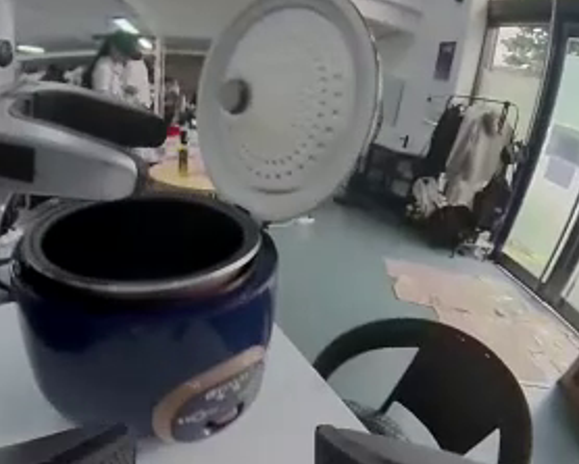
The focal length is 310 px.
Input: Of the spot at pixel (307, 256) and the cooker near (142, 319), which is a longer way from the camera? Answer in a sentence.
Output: Of the spot at pixel (307, 256) and the cooker near (142, 319), the more remote from the camera is the spot at pixel (307, 256).
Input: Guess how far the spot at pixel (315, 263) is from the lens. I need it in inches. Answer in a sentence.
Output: From where the picture was taken, the spot at pixel (315, 263) is about 101.1 in away.
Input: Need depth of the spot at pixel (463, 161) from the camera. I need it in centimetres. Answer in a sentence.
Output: The spot at pixel (463, 161) sits 322.1 cm from the camera.
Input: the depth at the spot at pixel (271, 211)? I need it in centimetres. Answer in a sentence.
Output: The spot at pixel (271, 211) appears at a camera distance of 37.3 cm.
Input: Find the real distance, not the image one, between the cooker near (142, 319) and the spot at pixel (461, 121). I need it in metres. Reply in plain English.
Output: Straight-line distance, the cooker near (142, 319) to the spot at pixel (461, 121): 3.895 m.
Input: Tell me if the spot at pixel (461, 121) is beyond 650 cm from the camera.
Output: No.
